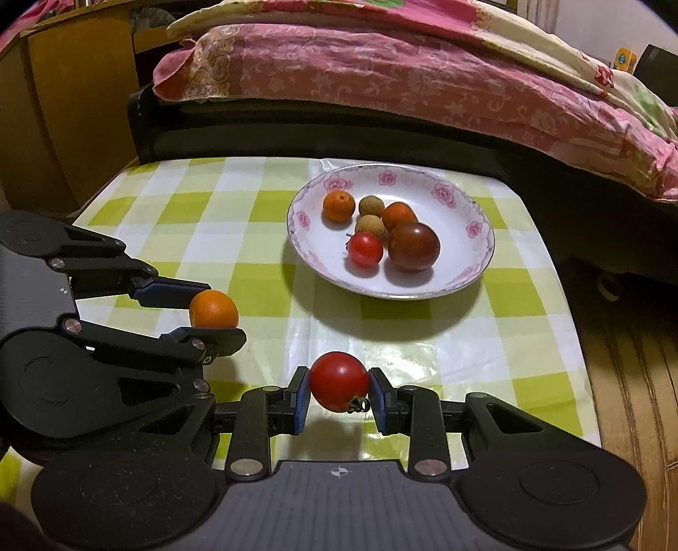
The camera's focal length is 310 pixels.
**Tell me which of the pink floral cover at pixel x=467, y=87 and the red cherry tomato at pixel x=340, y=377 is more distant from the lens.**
pink floral cover

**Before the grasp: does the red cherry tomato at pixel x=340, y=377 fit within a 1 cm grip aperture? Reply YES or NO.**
NO

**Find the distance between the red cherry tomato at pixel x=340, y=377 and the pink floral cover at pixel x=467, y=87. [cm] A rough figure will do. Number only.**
35

